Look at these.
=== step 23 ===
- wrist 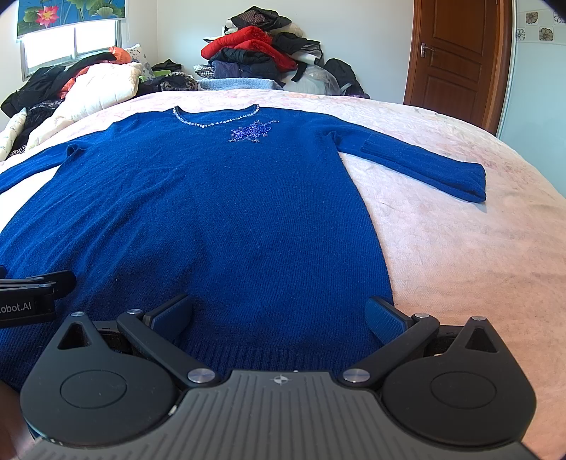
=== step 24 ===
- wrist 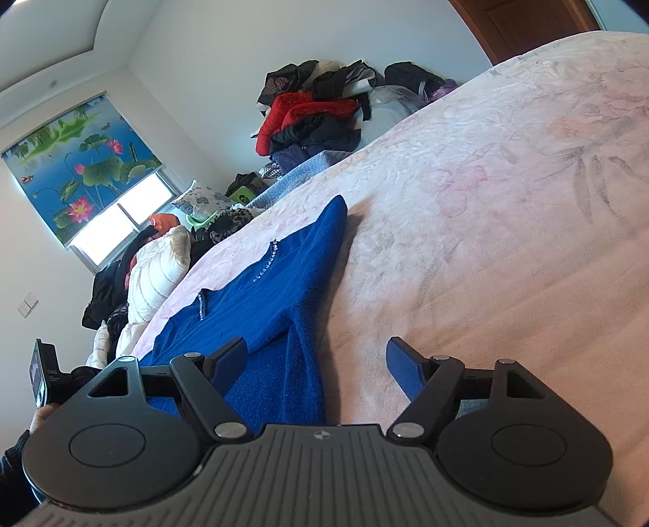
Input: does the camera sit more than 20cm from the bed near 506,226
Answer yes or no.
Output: no
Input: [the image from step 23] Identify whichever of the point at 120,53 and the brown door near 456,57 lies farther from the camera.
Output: the brown door near 456,57
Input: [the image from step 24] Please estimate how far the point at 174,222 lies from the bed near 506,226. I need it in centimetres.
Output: approx. 121.0cm
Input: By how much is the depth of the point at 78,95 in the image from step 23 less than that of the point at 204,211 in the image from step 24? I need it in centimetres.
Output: 162.7cm
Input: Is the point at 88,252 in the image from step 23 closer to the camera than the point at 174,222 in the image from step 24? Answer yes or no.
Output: yes
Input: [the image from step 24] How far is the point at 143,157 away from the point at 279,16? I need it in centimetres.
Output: approx. 169.6cm
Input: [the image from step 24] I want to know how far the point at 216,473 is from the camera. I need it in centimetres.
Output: approx. 4.2cm
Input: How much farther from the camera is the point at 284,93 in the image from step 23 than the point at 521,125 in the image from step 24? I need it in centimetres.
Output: 46.1cm
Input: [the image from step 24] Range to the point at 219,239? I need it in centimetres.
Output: approx. 84.8cm
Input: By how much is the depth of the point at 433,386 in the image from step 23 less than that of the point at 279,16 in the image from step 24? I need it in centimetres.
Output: 158.6cm
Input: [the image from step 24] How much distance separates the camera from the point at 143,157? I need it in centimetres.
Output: approx. 227.9cm
